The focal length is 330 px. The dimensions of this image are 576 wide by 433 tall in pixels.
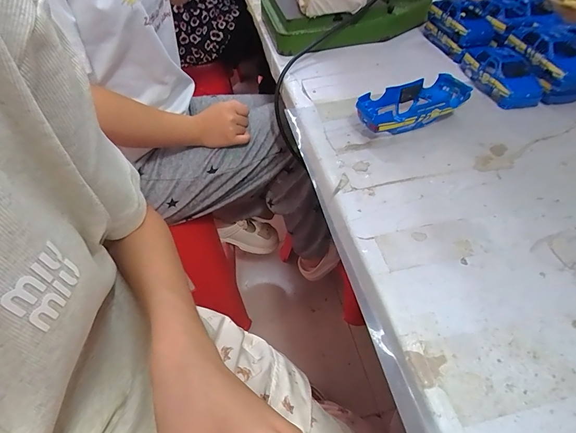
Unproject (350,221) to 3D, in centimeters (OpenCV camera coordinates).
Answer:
(6.0, 0.5, 31.9)

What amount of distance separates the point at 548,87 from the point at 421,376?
0.43 m

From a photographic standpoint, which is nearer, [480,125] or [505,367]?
[505,367]

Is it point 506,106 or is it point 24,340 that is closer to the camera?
point 24,340

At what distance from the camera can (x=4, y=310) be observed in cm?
17.7

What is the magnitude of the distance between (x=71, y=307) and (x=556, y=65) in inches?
23.06

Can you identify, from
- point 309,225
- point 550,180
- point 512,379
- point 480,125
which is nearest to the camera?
point 512,379

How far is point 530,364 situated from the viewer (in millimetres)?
225

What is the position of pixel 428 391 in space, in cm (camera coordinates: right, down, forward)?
(9.3, 11.5, 21.8)

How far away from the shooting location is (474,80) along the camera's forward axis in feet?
1.56

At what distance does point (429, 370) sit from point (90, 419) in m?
0.27

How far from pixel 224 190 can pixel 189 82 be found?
0.22 meters

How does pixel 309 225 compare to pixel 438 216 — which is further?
pixel 309 225

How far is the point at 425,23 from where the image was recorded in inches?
23.63

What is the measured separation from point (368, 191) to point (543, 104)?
307mm

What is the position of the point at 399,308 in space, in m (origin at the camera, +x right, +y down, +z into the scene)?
(0.086, 0.071, 0.257)

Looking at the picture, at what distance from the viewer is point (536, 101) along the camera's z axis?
0.44 metres

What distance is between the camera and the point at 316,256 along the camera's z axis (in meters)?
0.87

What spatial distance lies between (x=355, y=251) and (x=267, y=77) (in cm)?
136.3

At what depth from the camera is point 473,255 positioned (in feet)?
0.94

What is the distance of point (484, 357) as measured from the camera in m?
0.23

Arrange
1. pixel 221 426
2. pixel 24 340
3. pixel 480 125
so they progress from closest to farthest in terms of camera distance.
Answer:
pixel 221 426 → pixel 24 340 → pixel 480 125

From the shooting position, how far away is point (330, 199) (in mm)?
345
